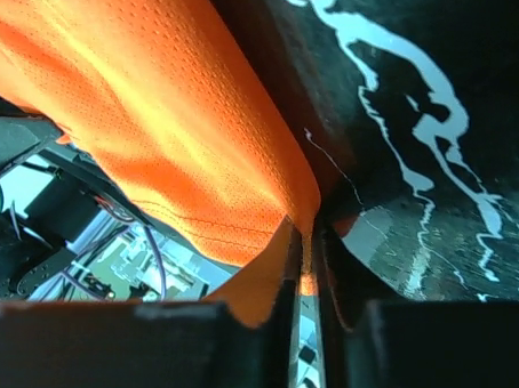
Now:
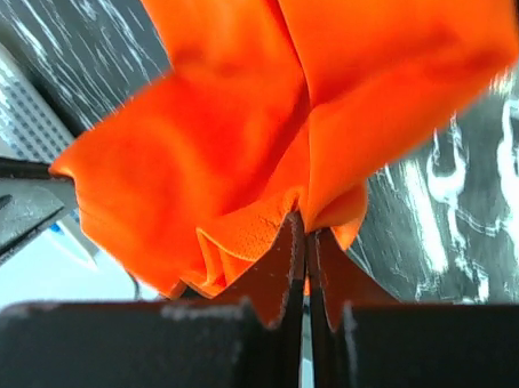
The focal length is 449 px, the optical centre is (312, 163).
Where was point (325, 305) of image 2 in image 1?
on the gripper
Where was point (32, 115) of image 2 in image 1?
out of view
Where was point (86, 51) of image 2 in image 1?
out of view
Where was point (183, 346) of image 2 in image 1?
on the gripper
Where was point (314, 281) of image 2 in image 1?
on the gripper
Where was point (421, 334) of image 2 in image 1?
on the gripper
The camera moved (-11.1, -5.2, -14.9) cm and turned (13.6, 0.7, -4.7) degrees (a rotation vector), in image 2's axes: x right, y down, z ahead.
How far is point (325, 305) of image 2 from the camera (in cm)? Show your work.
Same point in image 1: it moves with the camera, so can't triangulate
Depth ≈ 7.6 cm
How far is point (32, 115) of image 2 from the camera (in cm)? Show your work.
Same point in image 1: out of view, so can't triangulate
Depth ≈ 52.0 cm
